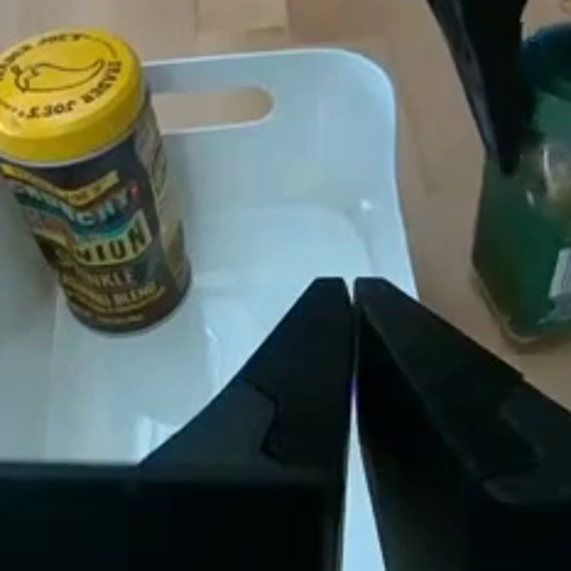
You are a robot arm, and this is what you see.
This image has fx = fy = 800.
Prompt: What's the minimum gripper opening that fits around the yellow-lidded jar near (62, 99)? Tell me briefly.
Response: Somewhere near 4.6cm.

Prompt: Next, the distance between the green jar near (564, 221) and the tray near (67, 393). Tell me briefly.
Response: The distance is about 17.7cm.

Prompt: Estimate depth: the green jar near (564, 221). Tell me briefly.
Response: The depth is 23.2cm.

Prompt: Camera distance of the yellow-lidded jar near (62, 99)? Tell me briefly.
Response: It's about 21.7cm away.

